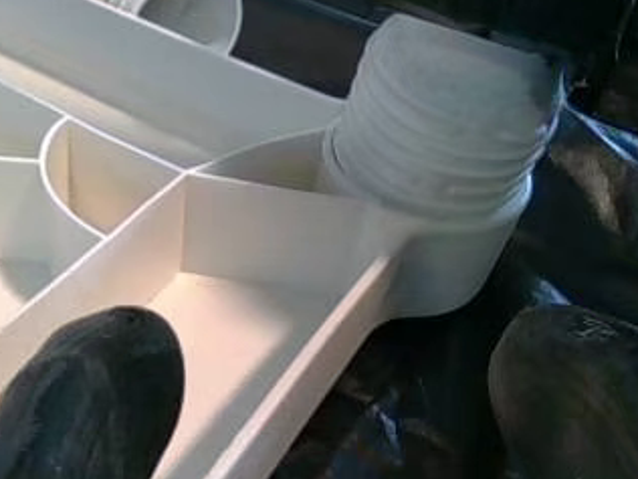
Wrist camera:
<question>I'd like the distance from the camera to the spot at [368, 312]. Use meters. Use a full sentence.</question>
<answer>From the lens, the spot at [368, 312] is about 0.186 m away.</answer>
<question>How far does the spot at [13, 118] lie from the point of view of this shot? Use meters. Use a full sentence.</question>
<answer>The range from the camera to the spot at [13, 118] is 0.211 m.</answer>
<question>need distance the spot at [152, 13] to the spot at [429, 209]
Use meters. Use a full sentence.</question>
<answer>The real-world distance between the spot at [152, 13] and the spot at [429, 209] is approximately 0.143 m.</answer>
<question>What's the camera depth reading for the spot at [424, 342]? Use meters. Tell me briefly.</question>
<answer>The spot at [424, 342] sits 0.201 m from the camera.</answer>
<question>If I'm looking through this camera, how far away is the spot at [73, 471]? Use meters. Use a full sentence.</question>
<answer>The z-distance from the camera to the spot at [73, 471] is 0.065 m.</answer>
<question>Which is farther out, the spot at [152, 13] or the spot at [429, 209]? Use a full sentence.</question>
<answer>Checking the spot at [152, 13] against the spot at [429, 209], the farther from the camera turns out to be the spot at [152, 13].</answer>
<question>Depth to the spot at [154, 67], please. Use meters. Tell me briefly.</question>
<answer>The depth of the spot at [154, 67] is 0.232 m.</answer>
